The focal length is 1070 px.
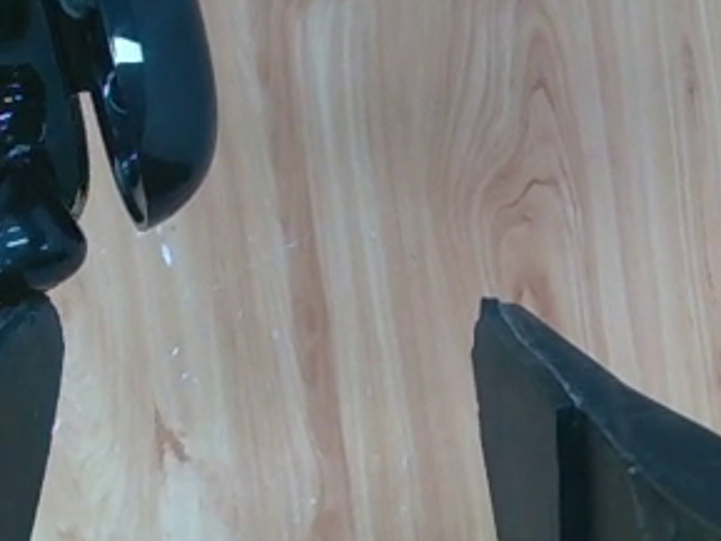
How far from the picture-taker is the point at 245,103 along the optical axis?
1.413 ft

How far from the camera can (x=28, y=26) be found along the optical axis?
0.455 ft

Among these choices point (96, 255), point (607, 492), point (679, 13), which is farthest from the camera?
point (679, 13)

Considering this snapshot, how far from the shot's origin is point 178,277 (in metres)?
0.428

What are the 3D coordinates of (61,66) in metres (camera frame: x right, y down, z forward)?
(-0.040, -0.028, 0.141)

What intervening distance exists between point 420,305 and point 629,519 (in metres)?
0.368

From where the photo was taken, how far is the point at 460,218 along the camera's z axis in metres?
0.449

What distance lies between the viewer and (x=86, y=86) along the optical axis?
0.140 meters

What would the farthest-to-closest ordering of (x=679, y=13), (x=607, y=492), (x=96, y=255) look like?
1. (x=679, y=13)
2. (x=96, y=255)
3. (x=607, y=492)

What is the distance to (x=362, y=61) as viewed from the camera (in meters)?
0.439

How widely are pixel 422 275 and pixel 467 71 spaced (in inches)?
3.45

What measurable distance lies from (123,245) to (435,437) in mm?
150

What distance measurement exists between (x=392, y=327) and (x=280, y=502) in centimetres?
8.4

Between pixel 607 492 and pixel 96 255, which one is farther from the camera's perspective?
pixel 96 255

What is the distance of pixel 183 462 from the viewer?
432 millimetres

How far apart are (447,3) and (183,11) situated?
1.071ft

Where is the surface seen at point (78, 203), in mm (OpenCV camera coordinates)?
(-39, -9, 144)

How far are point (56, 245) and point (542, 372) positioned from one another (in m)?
0.062

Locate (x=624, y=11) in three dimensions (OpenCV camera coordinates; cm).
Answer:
(11.3, -11.2, 45.9)

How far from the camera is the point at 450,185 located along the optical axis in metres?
0.448

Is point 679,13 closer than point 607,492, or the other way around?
point 607,492

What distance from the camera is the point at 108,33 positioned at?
0.129 metres

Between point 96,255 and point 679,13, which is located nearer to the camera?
point 96,255
